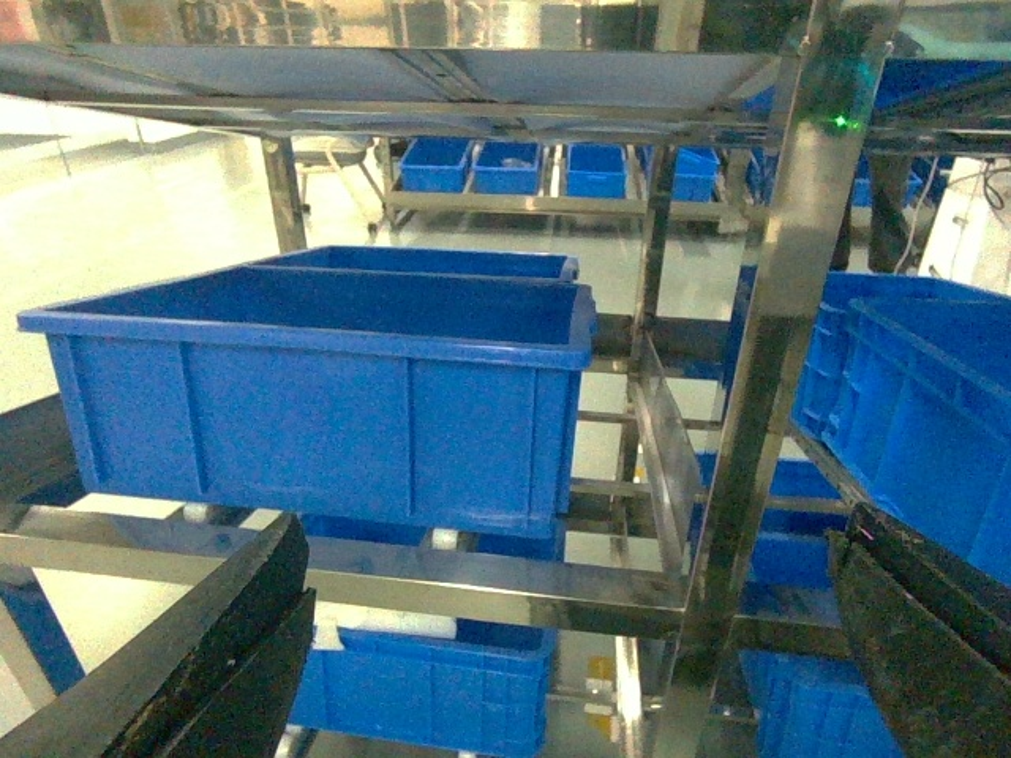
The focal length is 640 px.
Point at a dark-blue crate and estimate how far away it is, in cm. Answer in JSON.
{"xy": [316, 395], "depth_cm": 51.0}
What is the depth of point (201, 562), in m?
0.519
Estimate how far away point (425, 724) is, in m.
0.781
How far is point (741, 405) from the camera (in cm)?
37.6
